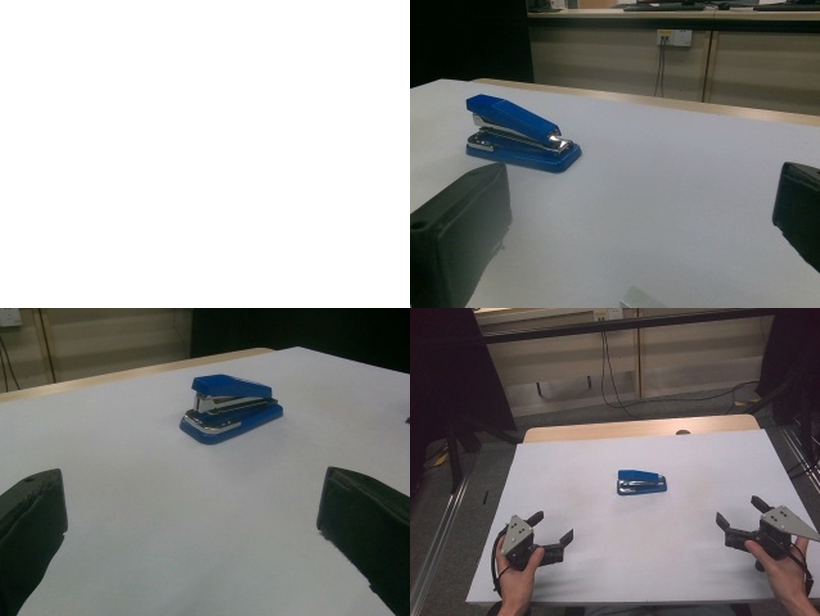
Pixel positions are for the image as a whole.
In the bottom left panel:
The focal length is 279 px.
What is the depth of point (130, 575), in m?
0.175
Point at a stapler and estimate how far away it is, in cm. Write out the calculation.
Pixel: (231, 408)
Edge pixels: (225, 439), (241, 380)
Apparent span = √((241 − 225)² + (439 − 380)²) = 61 px
Real span ≈ 6.7 cm
Distance from the camera = focal length × real span / apparent span = 279 × 6.7 / 61 = 30.6 cm
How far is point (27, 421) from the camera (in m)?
0.336
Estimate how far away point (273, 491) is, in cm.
24.0
